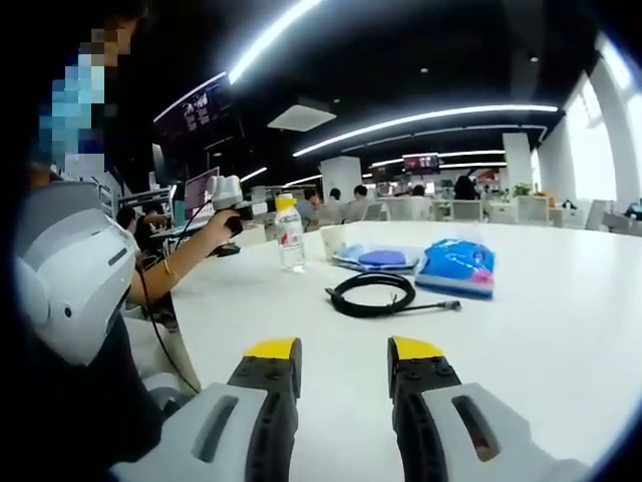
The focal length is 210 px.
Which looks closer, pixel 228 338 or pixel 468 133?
pixel 228 338

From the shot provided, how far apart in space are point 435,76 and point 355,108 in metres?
1.845

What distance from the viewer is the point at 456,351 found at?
0.167 metres

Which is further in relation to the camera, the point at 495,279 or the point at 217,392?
the point at 495,279

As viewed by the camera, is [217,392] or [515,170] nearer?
[217,392]

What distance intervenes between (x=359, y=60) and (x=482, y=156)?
13.650 feet

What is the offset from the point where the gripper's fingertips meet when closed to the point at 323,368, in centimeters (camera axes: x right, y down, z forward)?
(-2.7, 6.3, 5.0)

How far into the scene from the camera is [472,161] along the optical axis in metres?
4.526

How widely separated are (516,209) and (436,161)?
5.601ft

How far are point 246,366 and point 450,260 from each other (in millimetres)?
301

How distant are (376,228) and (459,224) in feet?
1.393

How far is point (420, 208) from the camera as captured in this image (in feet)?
9.523

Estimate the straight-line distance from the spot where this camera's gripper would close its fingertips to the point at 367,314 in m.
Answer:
0.147

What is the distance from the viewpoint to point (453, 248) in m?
0.303

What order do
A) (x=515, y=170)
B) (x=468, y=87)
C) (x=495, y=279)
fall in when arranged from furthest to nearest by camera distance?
(x=515, y=170) > (x=468, y=87) > (x=495, y=279)

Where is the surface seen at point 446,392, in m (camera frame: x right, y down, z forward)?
(0.037, 0.052, 0.054)

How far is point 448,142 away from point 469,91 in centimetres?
226.5

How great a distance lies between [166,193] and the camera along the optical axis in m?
3.737

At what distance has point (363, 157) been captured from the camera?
5.081 meters

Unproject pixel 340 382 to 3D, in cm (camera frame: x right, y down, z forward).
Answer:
(0.0, 12.0, 15.7)

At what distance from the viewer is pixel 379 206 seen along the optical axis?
11.324 ft

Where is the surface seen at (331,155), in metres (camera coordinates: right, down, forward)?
(-0.220, -2.262, 5.136)

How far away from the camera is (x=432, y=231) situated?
822mm

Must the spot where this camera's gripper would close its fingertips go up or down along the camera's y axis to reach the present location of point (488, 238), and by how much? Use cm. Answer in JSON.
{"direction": "up", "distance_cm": 7.2}

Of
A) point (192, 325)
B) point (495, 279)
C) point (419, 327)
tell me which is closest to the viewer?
point (419, 327)

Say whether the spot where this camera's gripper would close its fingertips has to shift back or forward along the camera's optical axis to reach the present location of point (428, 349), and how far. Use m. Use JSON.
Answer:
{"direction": "back", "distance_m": 0.041}

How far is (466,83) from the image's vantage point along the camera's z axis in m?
2.358
